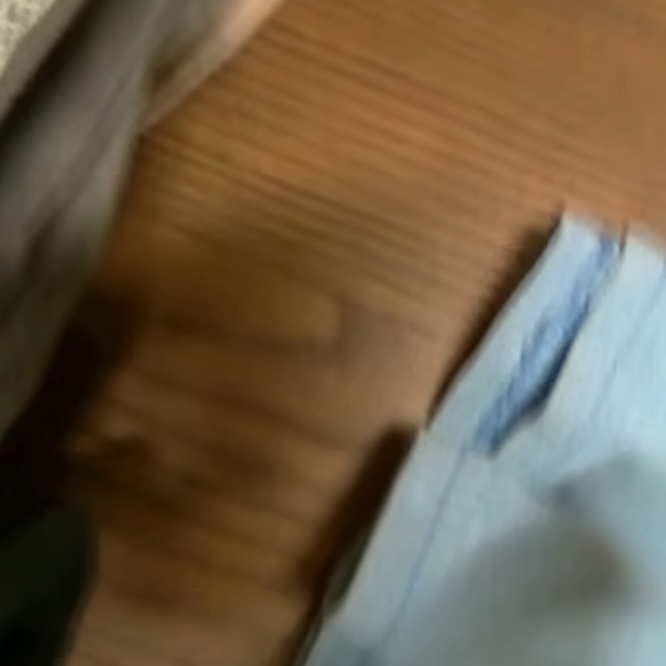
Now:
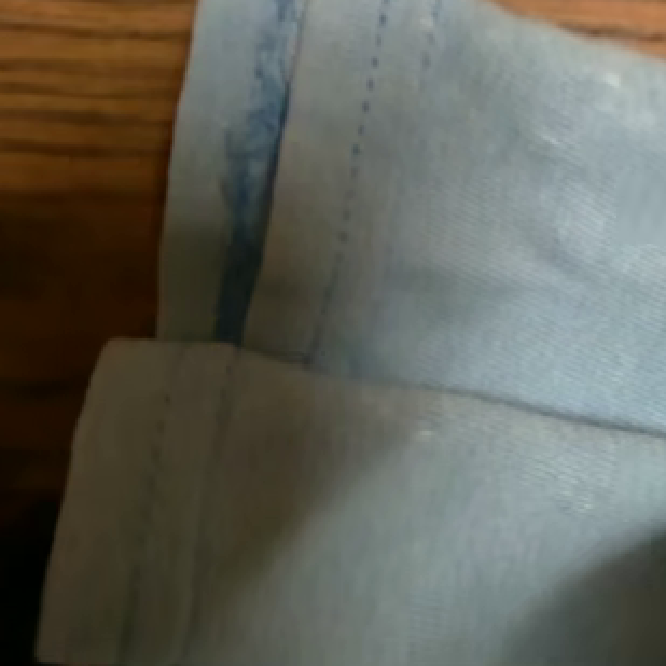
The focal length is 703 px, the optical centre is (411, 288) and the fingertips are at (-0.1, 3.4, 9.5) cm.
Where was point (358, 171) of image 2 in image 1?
[613, 378]
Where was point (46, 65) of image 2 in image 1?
[414, 236]
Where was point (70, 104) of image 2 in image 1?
[420, 264]
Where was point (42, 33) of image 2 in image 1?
[419, 215]
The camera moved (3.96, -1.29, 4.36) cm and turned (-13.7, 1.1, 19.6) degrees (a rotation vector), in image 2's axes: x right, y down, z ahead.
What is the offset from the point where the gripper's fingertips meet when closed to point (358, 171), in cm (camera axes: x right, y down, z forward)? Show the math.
Same point in image 1: (613, 378)
Lens distortion: small
Without the rotation = (613, 378) rotated by (13.7, -1.1, -19.6) degrees = (590, 141)
Disparity in x = 590 − 358 = 232 px
Pixels from centre = 590 − 411 = 179 px
Depth = (focal length × move right − pixels from centre × move ahead) / disparity = (703 × 3.96 − 179 × 4.36) / 232 = (2783.88 − 780.44) / 232 = 2003.44 / 232 = 8.6 cm
Right of the camera = (x − centre x) × depth / focal length = (358 − 411) × 8.6 / 703 = -0.6 cm
Down from the camera = (y − centre y) × depth / focal length = (171 − 288) × 8.6 / 703 = -1.4 cm
Offset = (right, down, depth) − fingertips = (-0.6, -1.4, 8.6) − (-0.1, 3.4, 9.5) = (-0.5, -4.8, -0.9) cm
Would closing now pinch that exact spot? no
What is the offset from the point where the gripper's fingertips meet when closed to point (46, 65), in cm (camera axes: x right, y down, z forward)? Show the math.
Same point in image 1: (414, 236)
Lens distortion: small
Without the rotation = (414, 236) rotated by (13.7, -1.1, -19.6) degrees = (353, 68)
Disparity in x = 353 − 46 = 307 px
Pixels from centre = 353 − 411 = -58 px
Depth = (focal length × move right − pixels from centre × move ahead) / disparity = (703 × 3.96 − (-58) × 4.36) / 307 = (2783.88 − (-252.88)) / 307 = 3036.76 / 307 = 9.9 cm
Right of the camera = (x − centre x) × depth / focal length = (46 − 411) × 9.9 / 703 = -5.1 cm
Down from the camera = (y − centre y) × depth / focal length = (65 − 288) × 9.9 / 703 = -3.1 cm
Offset = (right, down, depth) − fingertips = (-5.1, -3.1, 9.9) − (-0.1, 3.4, 9.5) = (-5.0, -6.5, 0.4) cm
Would closing now pinch that exact spot? no
